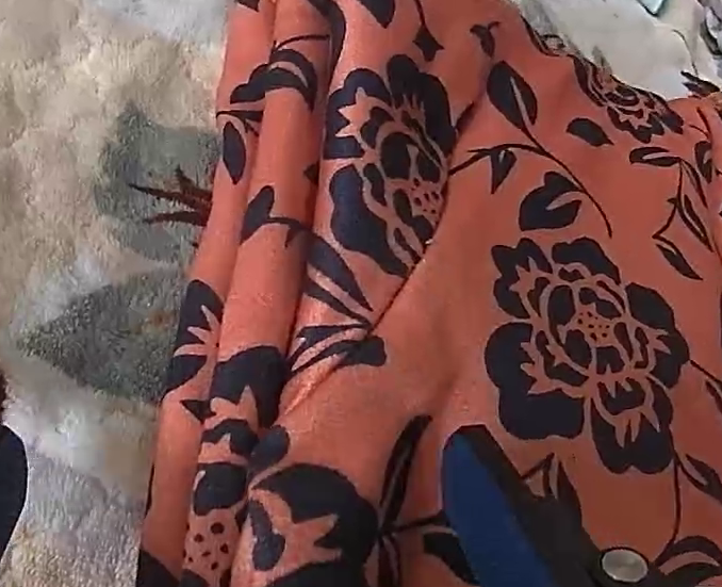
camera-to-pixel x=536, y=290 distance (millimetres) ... 165
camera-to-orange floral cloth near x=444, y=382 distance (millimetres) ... 137
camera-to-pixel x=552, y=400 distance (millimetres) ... 153
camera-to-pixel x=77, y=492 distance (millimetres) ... 130
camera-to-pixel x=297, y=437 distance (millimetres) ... 113
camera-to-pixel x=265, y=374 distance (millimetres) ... 126
